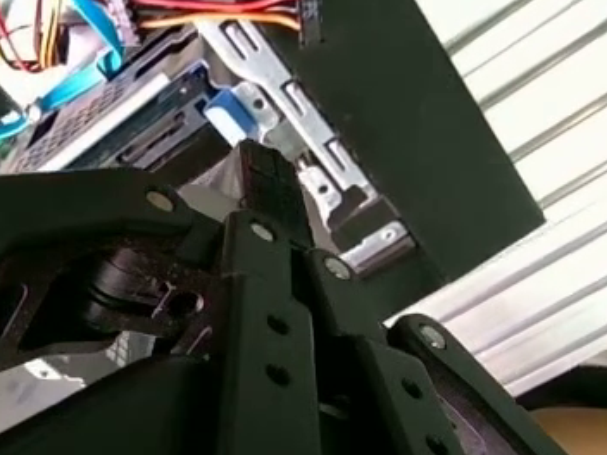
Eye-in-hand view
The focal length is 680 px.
| camera range to point <12, 280> (centimeters) | 8.9 |
| point <559, 252> depth value (centimeters) | 45.2 |
| depth of point <61, 207> (centimeters) | 9.7 |
| point <159, 180> distance from lens (centimeters) | 12.0 |
| point <352, 214> distance from viewpoint (centimeters) | 21.6 |
| point <409, 43> distance to camera (centimeters) | 18.5 |
| viewer distance to point <326, 37> (centimeters) | 18.0 |
| Distance (point <409, 43>, point <12, 280>) (centimeters) | 12.9 |
